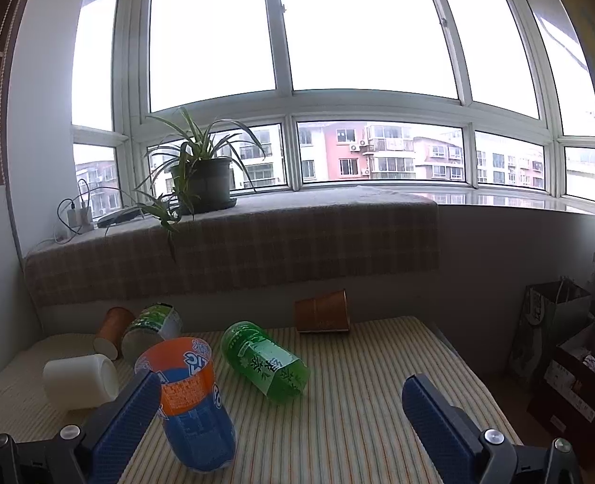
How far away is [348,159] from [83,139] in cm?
110.5

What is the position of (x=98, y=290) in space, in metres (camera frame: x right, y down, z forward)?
(-0.415, 0.086, 0.499)

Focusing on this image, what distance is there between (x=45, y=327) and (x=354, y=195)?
83.1cm

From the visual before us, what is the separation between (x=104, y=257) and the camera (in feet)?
1.600

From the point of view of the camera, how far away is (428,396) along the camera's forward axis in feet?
0.264

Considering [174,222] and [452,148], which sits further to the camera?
[452,148]

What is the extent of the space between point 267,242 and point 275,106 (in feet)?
2.921

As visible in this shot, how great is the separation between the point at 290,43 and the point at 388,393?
54.98 inches

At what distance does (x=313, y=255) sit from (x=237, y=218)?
0.481 feet

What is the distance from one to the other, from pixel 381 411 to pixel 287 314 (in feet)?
0.937

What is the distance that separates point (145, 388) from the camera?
0.273ft

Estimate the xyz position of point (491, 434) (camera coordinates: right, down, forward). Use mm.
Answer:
(57, 51, 55)

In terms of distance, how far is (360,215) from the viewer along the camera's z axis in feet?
1.653

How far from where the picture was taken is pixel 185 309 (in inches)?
20.33

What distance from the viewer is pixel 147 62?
3.467 ft

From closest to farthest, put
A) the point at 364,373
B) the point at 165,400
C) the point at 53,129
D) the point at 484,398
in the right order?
the point at 165,400 → the point at 484,398 → the point at 364,373 → the point at 53,129

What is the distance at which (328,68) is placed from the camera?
3.869 feet

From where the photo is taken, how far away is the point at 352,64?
1183 millimetres

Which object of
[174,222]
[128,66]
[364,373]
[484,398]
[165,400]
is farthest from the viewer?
[128,66]

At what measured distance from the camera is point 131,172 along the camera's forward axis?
1.141 m

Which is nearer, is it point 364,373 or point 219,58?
point 364,373

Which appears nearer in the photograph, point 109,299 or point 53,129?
point 109,299

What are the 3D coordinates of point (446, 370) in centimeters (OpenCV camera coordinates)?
(20.3, 16.2, 32.5)
